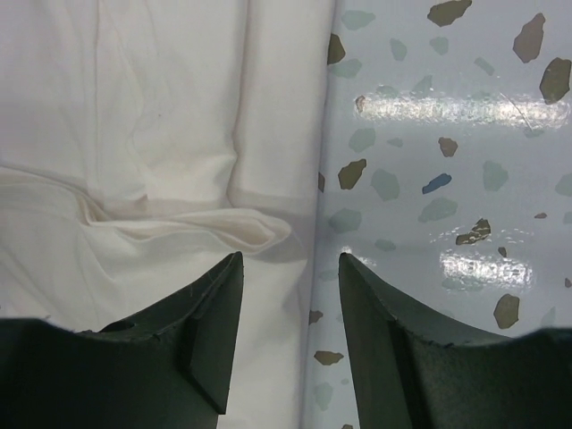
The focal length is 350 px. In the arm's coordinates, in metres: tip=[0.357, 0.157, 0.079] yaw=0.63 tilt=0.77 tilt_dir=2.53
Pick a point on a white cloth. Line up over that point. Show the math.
White cloth: at (134, 100)
Going straight down, the gripper lands at: (324, 233)
Error right in the image ≈ -0.127 m
Error up in the image ≈ 0.082 m
Image right, in the arm's axes = (cos(yaw), sin(yaw)) = (cos(0.63), sin(0.63)) = (0.808, 0.589)
Image up, in the arm's axes = (-sin(yaw), cos(yaw)) = (-0.589, 0.808)
Move = error right · image right + error up · image up = -0.127 · (0.808, 0.589) + 0.082 · (-0.589, 0.808) = (-0.151, -0.009) m
Goal = tip + move = (0.357, 0.157) + (-0.151, -0.009) = (0.206, 0.148) m
Length of the move = √((-0.151)² + (-0.009)²) = 0.151 m
Lined up already (within 0.02 m)? 0.151 ≥ 0.02, so no
